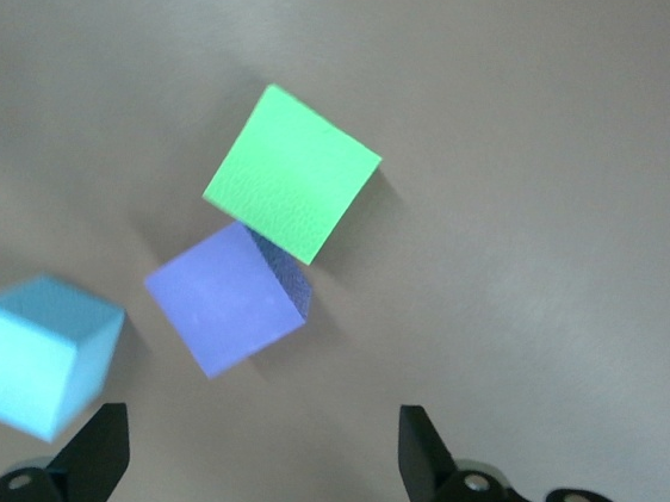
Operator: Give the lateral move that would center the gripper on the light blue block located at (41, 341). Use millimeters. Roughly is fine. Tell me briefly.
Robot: Should be 122 mm left.
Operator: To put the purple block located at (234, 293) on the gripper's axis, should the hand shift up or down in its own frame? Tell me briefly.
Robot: It's up in the gripper's frame.
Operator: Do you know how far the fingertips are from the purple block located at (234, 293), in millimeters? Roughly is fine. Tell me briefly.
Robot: It measures 80 mm.
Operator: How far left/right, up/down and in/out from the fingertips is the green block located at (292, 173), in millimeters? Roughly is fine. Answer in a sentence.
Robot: The move is 10 mm right, 96 mm up and 56 mm forward.
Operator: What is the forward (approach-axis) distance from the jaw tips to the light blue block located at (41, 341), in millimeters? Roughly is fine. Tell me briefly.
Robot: I'd say 78 mm.
